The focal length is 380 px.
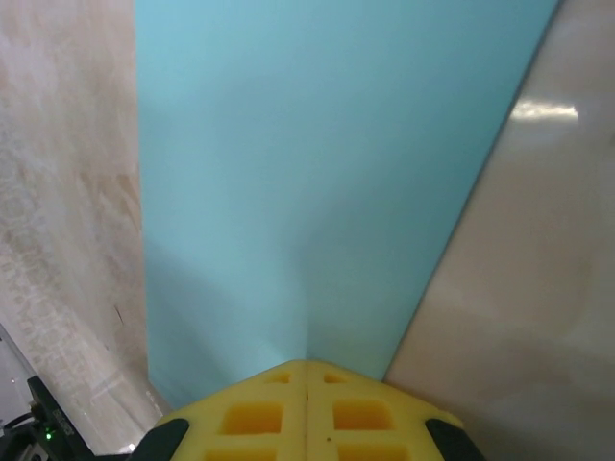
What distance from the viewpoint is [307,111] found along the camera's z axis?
2.77 inches

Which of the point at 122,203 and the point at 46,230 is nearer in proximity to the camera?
the point at 122,203

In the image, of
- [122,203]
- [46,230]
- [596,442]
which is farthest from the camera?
[46,230]

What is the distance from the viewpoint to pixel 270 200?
8.4 centimetres

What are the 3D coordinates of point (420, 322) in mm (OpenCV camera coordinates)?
(20, 16, 68)

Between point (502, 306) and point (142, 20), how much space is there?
0.340ft

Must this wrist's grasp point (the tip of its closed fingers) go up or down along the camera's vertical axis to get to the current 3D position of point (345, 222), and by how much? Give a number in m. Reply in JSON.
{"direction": "up", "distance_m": 0.038}

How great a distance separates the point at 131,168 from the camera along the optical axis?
0.12 m

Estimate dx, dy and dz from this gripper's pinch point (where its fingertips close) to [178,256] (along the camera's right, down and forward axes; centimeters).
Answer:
(-4.2, -2.8, 2.6)

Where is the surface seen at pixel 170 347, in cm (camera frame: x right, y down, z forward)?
(-5.3, 4.3, 14.5)

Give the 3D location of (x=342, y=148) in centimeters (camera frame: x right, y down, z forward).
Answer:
(0.6, -1.5, 6.8)

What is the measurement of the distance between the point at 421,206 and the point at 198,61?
2.40 inches

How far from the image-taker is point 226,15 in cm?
7.6

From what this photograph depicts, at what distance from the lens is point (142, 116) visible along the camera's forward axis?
10.8 cm

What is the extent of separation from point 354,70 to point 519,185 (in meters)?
0.03

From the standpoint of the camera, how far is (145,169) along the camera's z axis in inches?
4.57

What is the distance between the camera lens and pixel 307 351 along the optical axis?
0.09 metres

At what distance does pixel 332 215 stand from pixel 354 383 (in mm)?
34

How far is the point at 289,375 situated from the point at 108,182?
102mm

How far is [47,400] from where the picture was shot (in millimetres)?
368

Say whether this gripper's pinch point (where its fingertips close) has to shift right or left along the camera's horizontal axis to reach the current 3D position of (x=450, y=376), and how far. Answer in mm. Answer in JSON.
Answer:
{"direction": "right", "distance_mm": 25}

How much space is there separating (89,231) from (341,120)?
0.14 m

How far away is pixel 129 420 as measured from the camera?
0.22m

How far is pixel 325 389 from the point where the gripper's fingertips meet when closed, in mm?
21

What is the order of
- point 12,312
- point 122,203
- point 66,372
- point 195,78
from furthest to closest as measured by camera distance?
point 12,312 > point 66,372 > point 122,203 > point 195,78

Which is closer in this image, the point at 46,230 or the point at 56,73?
the point at 56,73

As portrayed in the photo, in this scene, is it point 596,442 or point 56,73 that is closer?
point 596,442
